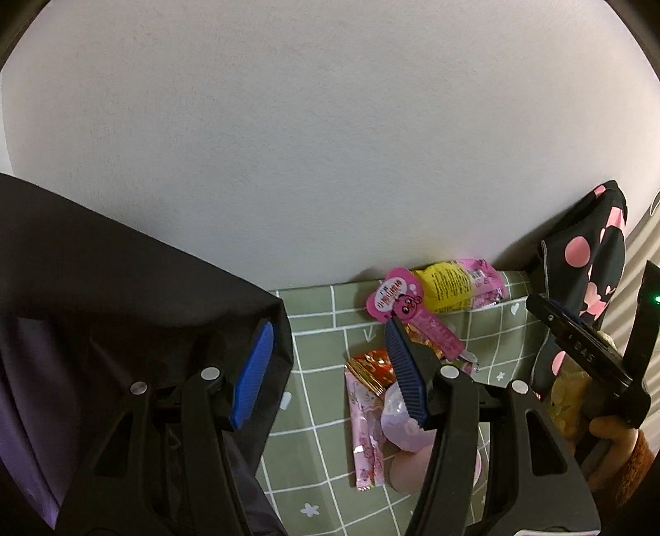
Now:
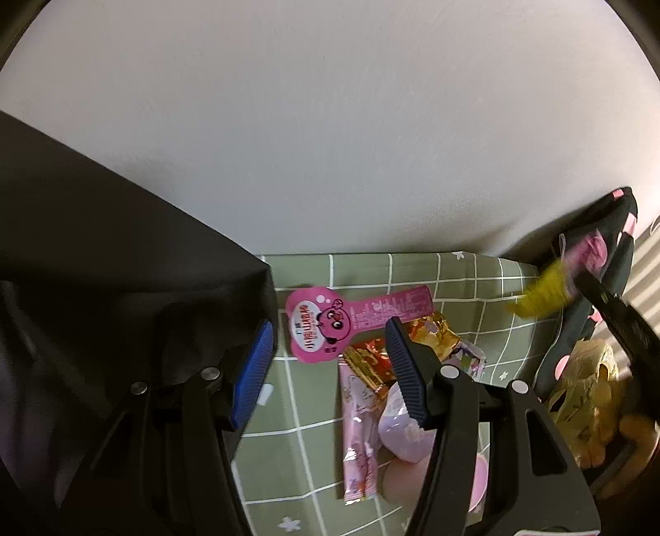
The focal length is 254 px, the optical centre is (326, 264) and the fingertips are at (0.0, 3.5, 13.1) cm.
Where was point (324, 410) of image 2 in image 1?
[335, 411]
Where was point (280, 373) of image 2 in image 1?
[297, 383]
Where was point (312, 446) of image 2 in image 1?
[325, 441]
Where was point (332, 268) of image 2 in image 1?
[333, 296]
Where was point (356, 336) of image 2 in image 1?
[357, 349]
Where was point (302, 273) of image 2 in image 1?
[310, 303]
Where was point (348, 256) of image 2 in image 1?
[348, 285]
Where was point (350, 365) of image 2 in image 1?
[353, 374]
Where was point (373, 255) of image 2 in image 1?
[371, 281]
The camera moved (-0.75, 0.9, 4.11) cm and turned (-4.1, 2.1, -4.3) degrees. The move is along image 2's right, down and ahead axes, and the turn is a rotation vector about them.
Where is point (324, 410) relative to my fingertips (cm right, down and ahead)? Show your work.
Same point in image 1: (335, 411)
Lens distortion: too large to triangulate
Depth by eye ≈ 15.4 cm
Right of the camera ≈ -0.1 cm
Down from the camera ≈ 10.0 cm
Offset = (right, down, depth) - fingertips = (-0.1, 10.0, 15.4) - (0.0, 3.5, 13.1) = (-0.1, 6.5, 2.3) cm
If I closed now, would that point be between the fingertips? no
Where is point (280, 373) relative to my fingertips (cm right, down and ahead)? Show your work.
Same point in image 1: (297, 383)
Lens distortion: too large to triangulate
Depth by eye ≈ 15.5 cm
Right of the camera ≈ -3.1 cm
Down from the camera ≈ 7.2 cm
Offset = (right, down, depth) - fingertips = (-3.1, 7.2, 15.5) - (0.0, 3.5, 13.1) = (-3.1, 3.7, 2.4) cm
If I closed now, would that point be between the fingertips? no
